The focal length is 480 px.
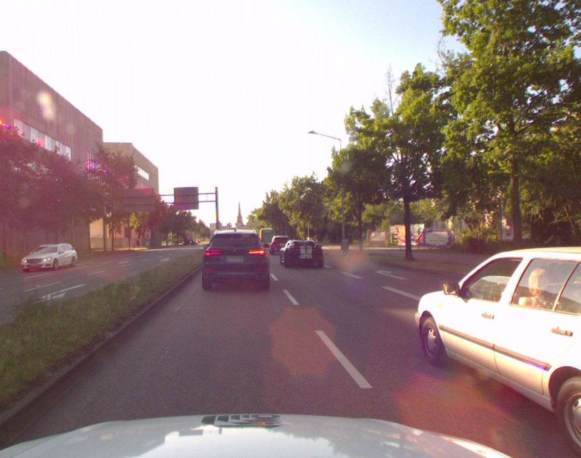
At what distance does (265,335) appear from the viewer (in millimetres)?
7393

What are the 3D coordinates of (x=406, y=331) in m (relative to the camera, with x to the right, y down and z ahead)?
(1.76, 1.60, 7.78)

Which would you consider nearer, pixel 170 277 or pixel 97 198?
pixel 170 277

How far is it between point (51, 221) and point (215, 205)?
24.4 meters

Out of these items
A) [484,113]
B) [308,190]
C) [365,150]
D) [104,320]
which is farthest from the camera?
[308,190]

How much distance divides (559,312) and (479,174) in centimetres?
1529

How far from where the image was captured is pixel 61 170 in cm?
4060

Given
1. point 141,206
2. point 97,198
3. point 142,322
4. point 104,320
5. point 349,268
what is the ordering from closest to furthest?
point 104,320 → point 142,322 → point 349,268 → point 97,198 → point 141,206

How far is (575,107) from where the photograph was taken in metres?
14.0

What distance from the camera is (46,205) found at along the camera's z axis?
1750 inches

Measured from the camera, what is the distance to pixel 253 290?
45.2 ft

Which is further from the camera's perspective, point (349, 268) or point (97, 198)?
point (97, 198)

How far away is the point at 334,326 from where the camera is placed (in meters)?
8.14

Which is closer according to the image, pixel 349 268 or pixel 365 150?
pixel 349 268

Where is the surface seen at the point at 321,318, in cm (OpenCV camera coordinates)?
(51, 163, 890)

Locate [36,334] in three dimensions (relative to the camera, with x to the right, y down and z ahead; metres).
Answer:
(-3.43, 1.39, 6.02)

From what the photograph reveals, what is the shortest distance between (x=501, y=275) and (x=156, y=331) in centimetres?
517

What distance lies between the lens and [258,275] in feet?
41.8

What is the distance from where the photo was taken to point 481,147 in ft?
57.1

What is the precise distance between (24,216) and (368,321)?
132 feet

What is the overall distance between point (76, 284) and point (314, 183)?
5049 cm

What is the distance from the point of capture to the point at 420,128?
2413 centimetres

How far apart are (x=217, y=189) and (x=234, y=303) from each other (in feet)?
169
